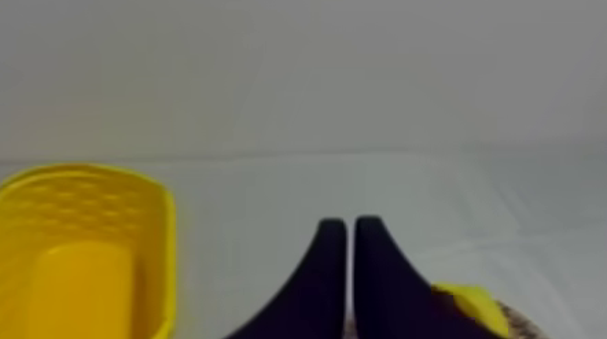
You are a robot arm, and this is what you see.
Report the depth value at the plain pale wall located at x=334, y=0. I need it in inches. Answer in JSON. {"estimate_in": 25.4}
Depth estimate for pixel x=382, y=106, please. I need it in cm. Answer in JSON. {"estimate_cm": 77.5}
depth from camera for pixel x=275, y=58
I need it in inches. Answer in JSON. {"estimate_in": 26.8}
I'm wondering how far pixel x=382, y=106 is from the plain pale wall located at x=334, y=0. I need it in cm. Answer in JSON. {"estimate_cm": 19.3}
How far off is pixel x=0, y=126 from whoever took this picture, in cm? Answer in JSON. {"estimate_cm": 63.5}
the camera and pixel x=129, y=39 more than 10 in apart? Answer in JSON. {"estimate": true}
